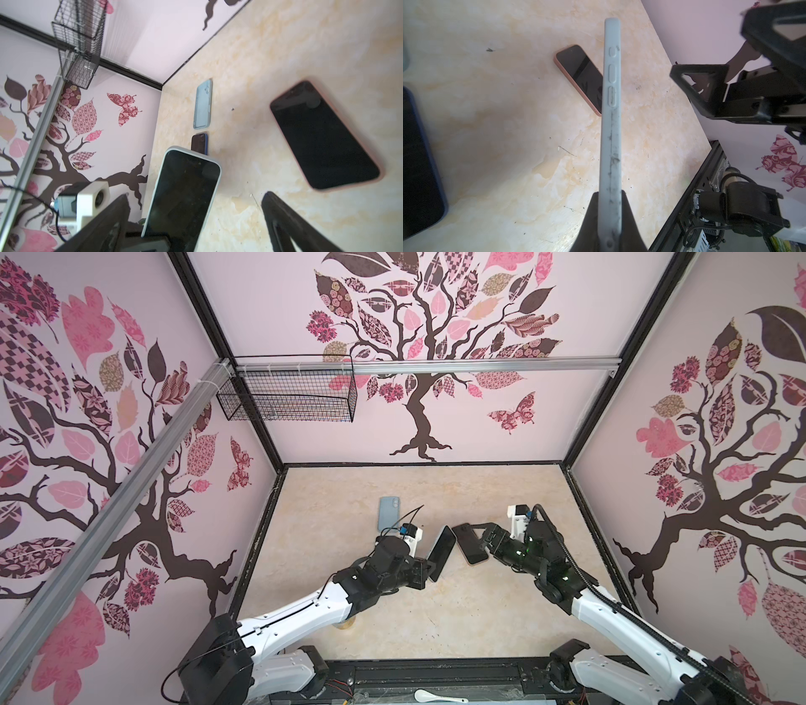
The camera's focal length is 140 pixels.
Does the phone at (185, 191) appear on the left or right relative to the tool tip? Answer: left
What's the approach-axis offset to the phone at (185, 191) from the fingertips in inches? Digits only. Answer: 2.2
